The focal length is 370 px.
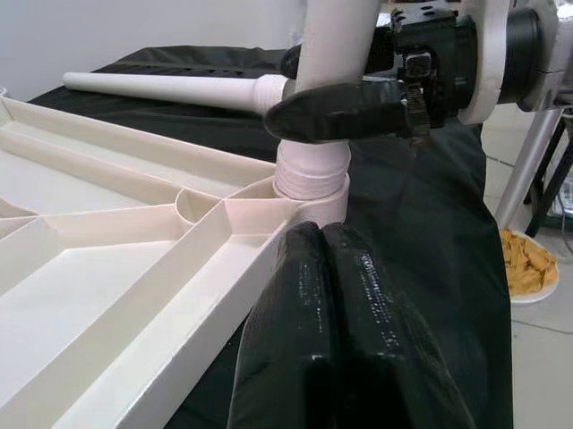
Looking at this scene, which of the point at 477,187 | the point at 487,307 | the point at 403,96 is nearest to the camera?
the point at 403,96

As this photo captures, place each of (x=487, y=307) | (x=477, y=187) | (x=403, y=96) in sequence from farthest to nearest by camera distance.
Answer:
1. (x=477, y=187)
2. (x=487, y=307)
3. (x=403, y=96)

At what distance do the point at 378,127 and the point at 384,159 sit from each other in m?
0.188

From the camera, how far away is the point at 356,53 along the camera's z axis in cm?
17.6

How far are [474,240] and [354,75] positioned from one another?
0.159m

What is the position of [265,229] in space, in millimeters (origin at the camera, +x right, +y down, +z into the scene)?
(-15, 11, 232)

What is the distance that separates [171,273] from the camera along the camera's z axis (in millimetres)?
197

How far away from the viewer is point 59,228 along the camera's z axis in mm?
237

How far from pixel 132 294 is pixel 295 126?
0.112m

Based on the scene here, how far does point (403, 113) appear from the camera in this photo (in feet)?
0.542

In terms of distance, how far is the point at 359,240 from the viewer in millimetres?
80

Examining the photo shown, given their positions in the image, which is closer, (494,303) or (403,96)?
(403,96)

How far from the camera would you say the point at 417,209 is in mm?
288

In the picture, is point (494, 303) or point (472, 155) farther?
point (472, 155)

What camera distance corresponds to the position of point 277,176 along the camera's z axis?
23.4cm

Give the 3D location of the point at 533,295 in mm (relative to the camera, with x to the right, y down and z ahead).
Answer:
(595, 203, 887)

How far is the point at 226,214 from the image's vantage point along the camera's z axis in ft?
0.752

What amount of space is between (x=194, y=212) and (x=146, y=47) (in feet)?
1.971

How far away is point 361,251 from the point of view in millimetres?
75

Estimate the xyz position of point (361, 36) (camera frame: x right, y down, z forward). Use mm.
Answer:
(34, -83, 171)

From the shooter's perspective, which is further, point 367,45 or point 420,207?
point 420,207

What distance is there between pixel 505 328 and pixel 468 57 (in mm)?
163

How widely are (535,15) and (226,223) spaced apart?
18.8 cm
